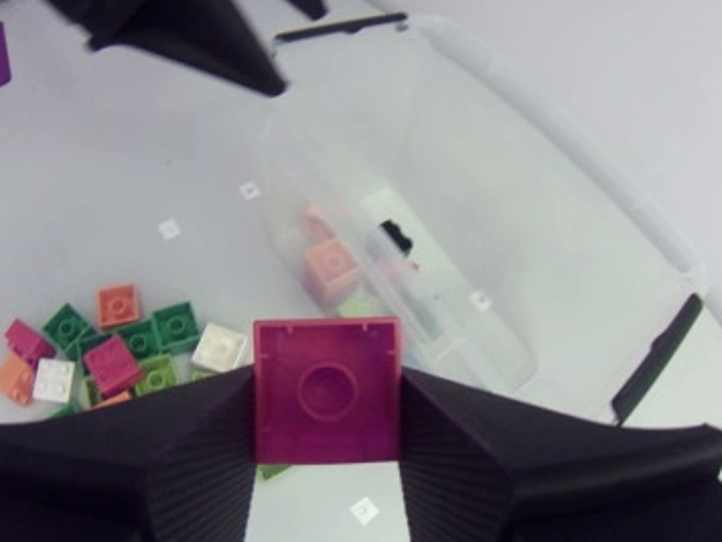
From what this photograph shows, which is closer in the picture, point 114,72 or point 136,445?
point 136,445

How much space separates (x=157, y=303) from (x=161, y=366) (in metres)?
0.063

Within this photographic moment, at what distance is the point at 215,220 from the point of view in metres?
0.397

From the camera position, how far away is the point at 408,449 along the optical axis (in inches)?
3.45

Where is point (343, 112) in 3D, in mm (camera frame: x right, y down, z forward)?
(-12, -121, 338)

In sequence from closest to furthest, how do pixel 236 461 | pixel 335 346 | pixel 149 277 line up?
pixel 236 461
pixel 335 346
pixel 149 277

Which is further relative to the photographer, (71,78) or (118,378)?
(71,78)

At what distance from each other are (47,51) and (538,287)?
2.276ft

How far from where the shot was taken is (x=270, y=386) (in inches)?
3.76

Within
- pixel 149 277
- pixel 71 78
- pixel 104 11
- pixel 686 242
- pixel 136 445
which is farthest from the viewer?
pixel 71 78

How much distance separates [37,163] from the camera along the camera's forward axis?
39.4 cm

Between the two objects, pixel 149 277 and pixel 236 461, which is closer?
pixel 236 461

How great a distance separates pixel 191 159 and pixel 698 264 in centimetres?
44.1

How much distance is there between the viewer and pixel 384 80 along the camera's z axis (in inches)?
13.23

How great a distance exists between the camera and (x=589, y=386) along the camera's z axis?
323 mm

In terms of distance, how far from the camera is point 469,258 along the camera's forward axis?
1.307ft

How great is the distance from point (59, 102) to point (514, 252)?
0.528 meters

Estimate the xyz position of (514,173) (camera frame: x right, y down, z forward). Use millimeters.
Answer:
(114, -71, 325)

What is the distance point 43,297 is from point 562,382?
44.4 centimetres

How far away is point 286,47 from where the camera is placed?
0.264 m

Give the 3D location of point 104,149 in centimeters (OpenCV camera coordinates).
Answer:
(-26.8, -12.7, 41.9)

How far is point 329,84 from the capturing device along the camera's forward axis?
1.008 feet

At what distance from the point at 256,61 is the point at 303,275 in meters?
0.206
